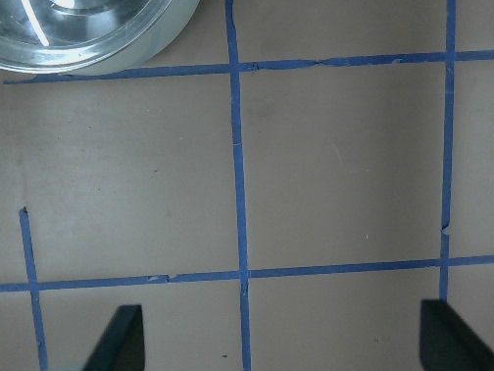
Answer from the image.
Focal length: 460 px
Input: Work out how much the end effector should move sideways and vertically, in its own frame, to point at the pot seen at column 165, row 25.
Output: Left: 8.2 centimetres / up: 13.6 centimetres.
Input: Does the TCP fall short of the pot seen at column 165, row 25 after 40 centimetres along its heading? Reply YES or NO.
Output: NO.
